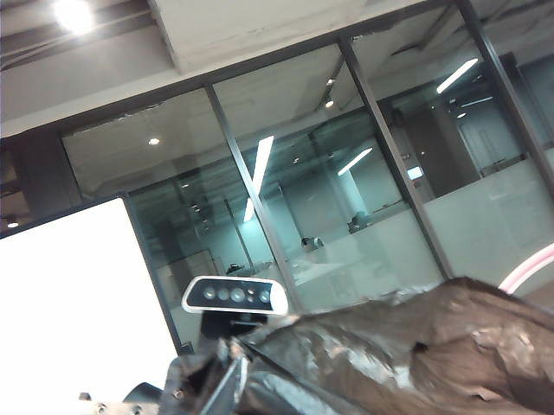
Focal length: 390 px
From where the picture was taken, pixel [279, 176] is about 3.24 meters away.
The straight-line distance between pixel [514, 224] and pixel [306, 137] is 1.72 meters.
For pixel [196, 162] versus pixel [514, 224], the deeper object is pixel [196, 162].
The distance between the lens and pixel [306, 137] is 3.33 meters.
